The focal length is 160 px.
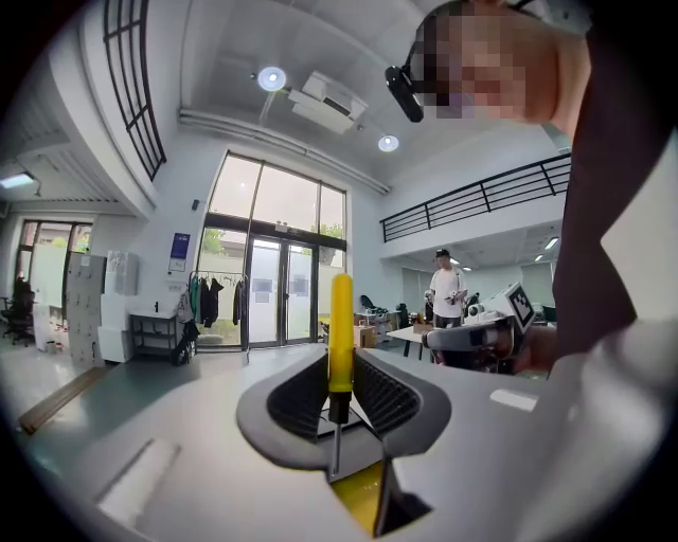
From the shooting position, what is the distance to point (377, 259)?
4.945 m

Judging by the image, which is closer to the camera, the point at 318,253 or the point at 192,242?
the point at 192,242

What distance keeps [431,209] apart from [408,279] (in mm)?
2806

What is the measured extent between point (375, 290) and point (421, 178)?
12.173ft

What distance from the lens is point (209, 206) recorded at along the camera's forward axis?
8.830 feet

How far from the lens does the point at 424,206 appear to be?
158.65 inches

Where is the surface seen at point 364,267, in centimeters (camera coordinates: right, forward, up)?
(76.3, 460.5, 6.4)

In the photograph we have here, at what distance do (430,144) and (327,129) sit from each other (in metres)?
3.130

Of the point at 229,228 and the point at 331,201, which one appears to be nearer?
the point at 229,228

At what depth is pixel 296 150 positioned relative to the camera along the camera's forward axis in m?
3.480

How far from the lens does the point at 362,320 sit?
375.7 cm

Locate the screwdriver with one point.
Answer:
(341, 329)

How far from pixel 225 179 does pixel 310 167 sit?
7.363 ft

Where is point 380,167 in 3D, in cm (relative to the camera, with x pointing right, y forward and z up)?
(154.3, 517.7, 374.2)

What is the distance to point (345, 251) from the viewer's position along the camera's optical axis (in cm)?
460.6

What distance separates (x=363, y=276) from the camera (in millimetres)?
4544

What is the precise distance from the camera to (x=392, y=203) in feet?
16.407

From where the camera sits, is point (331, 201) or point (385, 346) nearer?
point (385, 346)
